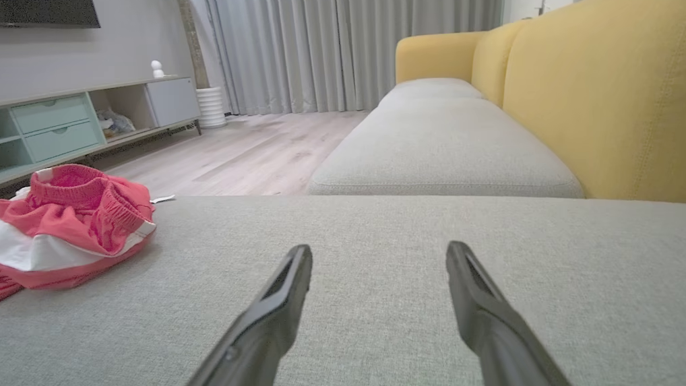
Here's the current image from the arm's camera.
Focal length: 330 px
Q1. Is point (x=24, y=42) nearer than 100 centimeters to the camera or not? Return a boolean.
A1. false

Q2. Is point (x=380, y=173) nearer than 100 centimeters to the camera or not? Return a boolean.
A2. true

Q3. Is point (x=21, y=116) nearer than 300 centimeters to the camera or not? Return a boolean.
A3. true

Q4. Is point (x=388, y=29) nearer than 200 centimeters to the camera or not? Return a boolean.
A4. false

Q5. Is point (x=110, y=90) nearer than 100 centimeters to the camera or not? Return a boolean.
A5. false

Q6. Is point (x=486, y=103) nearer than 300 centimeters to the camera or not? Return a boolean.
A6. true

